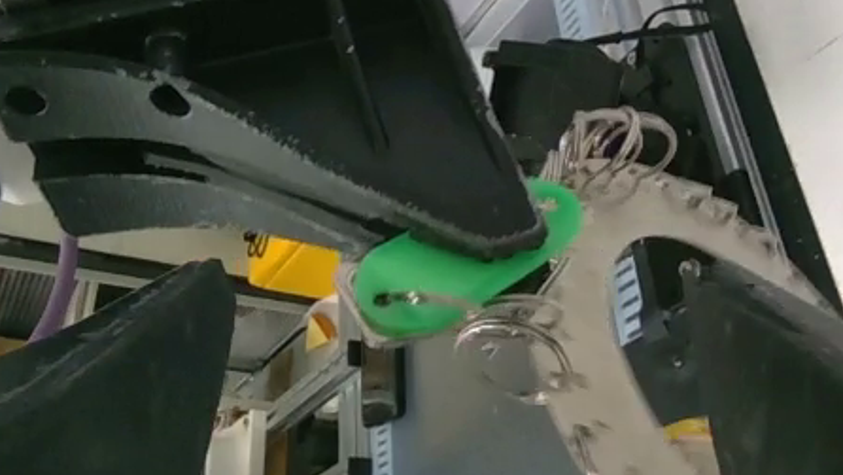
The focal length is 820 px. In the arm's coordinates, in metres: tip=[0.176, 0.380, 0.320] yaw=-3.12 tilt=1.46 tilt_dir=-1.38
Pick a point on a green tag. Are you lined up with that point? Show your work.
Green tag: pixel (460, 262)
Where the gripper would land, going straight down: (470, 273)
Gap right in the picture ≈ -0.003 m
Gap up in the picture ≈ 0.003 m
Picture right, in the arm's axes = (cos(yaw), sin(yaw)) = (cos(-3.12), sin(-3.12)) = (-1.000, -0.022)
Picture up, in the arm's axes = (-sin(yaw), cos(yaw)) = (0.022, -1.000)
Move = gap right × picture right + gap up × picture up = -0.003 × (-1.000, -0.022) + 0.003 × (0.022, -1.000) = (0.003, -0.003) m
New position = tip + move = (0.176, 0.380) + (0.003, -0.003) = (0.179, 0.377) m
Length of the move = √(0.003² + (-0.003)²) = 0.004 m
Lined up (within 0.02 m)? 0.004 < 0.02, so yes
